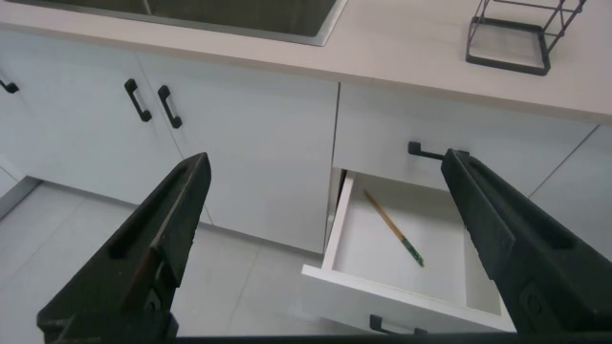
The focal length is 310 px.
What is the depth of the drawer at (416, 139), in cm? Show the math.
True size ~ 37.5 cm
Endpoints: (337, 125), (558, 164)
Size in the image = sqrt((558 - 337)**2 + (164 - 125)**2) = 224 px
Distance = focal length * true size / size in the image = 310 * 37.5 / 224 = 51.9 cm
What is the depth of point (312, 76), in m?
0.49
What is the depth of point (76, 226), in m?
1.18
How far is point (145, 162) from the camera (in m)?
0.86
